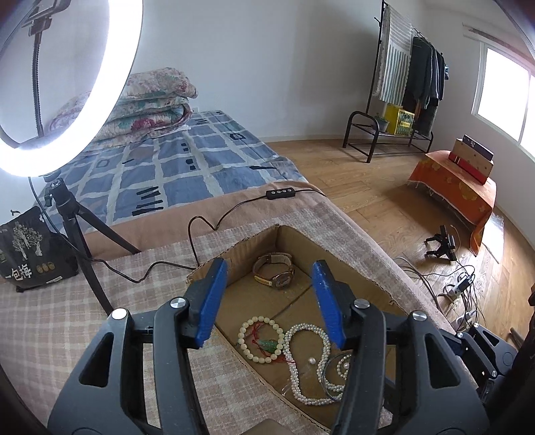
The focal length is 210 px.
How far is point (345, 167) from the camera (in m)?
1.415
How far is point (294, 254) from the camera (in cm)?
30.9
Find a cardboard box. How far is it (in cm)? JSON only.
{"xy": [246, 298], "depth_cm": 26.5}
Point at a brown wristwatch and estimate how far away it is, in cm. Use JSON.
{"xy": [283, 280], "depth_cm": 27.4}
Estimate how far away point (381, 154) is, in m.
1.749
